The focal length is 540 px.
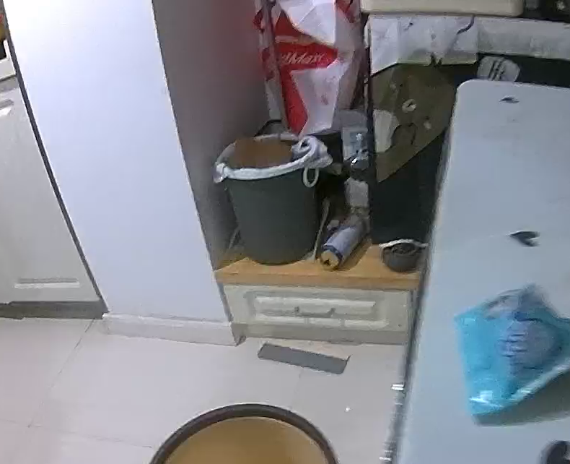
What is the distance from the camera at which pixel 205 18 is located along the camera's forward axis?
126.1 cm

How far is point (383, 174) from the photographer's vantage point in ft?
4.044

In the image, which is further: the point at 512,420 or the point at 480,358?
the point at 480,358

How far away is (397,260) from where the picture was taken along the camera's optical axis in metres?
1.273

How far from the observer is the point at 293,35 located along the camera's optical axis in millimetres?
1281

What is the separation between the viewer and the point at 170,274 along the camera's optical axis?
1.458 m

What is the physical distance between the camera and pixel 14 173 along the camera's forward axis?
1435mm

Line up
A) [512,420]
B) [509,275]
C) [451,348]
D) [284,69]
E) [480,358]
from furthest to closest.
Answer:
1. [284,69]
2. [509,275]
3. [451,348]
4. [480,358]
5. [512,420]

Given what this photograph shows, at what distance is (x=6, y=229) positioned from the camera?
158.1 centimetres

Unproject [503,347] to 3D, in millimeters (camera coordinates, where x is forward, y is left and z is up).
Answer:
(333, -145, -74)

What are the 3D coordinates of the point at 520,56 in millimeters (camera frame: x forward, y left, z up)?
(985, -449, 378)

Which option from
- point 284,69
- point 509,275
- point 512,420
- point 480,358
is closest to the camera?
point 512,420

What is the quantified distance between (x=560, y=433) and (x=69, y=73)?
1246 mm

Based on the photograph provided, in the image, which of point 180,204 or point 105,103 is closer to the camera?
point 105,103

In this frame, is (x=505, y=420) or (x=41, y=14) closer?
(x=505, y=420)

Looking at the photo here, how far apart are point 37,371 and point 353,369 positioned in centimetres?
102.5

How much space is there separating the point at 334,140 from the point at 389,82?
0.945ft

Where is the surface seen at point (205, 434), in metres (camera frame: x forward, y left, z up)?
(0.674, 0.111, -0.260)

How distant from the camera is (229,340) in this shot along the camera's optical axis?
150.8 cm

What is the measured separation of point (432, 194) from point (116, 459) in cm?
101.6

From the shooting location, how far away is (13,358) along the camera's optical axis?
1.672 meters

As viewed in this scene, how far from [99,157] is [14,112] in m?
0.309

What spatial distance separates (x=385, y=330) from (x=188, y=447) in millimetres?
807
